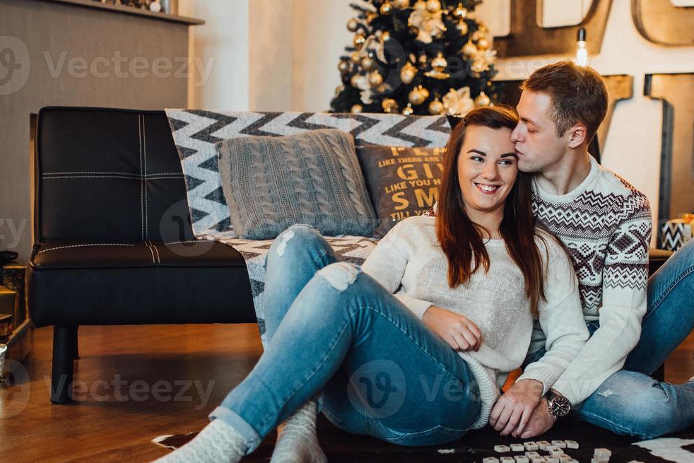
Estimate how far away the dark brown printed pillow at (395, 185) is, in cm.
303.5
